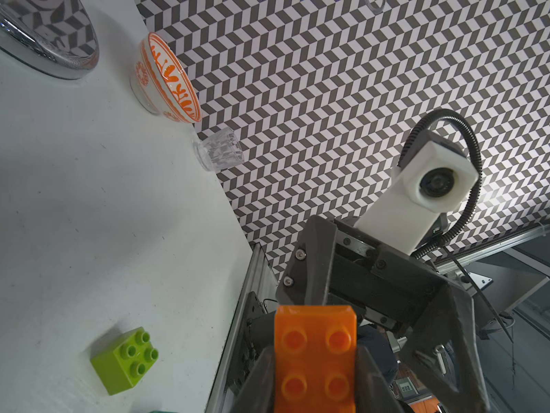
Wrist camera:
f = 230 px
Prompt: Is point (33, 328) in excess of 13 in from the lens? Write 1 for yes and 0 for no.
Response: 0

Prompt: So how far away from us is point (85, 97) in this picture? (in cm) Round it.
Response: Roughly 28 cm.

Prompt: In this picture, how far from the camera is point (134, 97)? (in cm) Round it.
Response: Looks like 37 cm.

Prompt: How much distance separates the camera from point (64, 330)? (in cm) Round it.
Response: Close to 18 cm.

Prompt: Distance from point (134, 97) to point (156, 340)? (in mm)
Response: I get 313 mm.

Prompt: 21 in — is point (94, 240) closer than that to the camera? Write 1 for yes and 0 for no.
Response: 1

